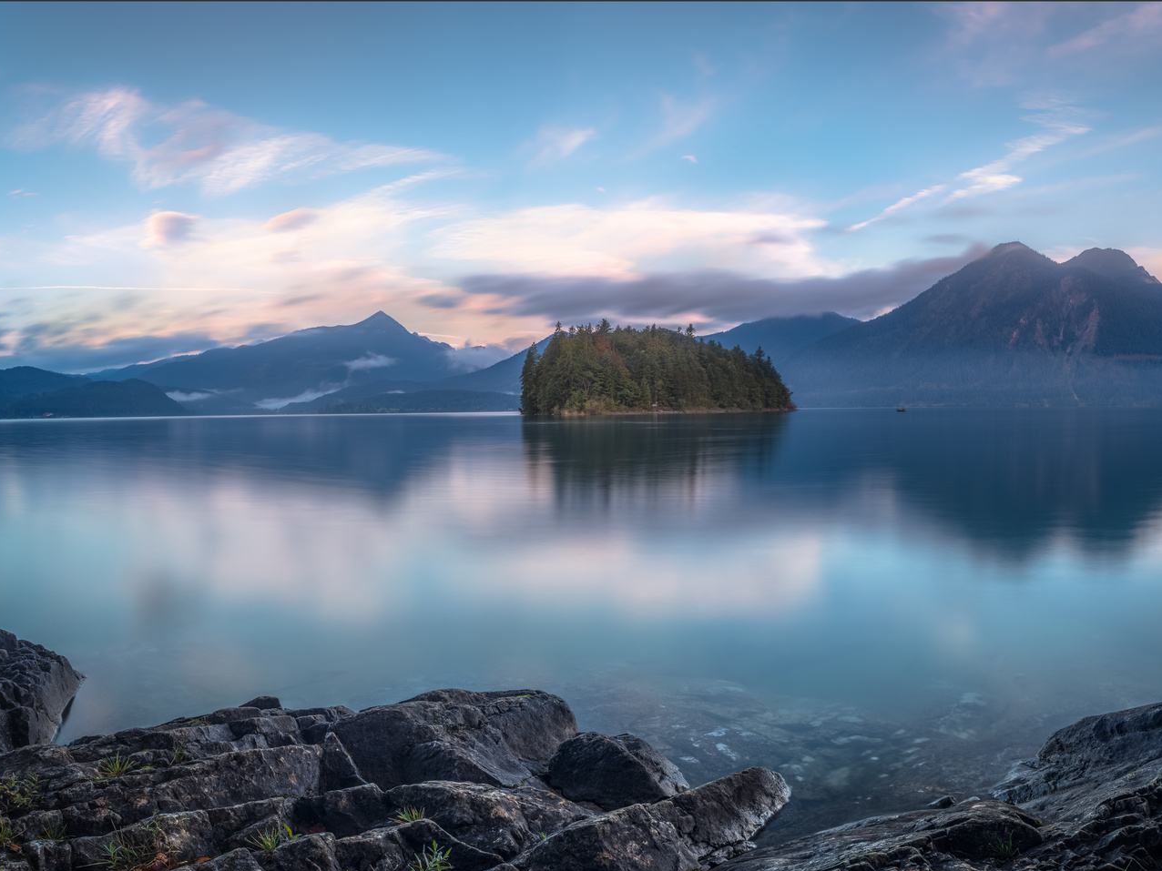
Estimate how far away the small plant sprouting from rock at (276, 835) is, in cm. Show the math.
Endpoints: (252, 848), (290, 827)
True size ≈ 30.0 cm
Size in the image = sqrt((290 - 252)^2 + (848 - 827)^2) = 43 px
Focal length ≈ 780 px
Depth = focal length * true size / size in the image = 780 * 30.0 / 43 = 544.2 cm
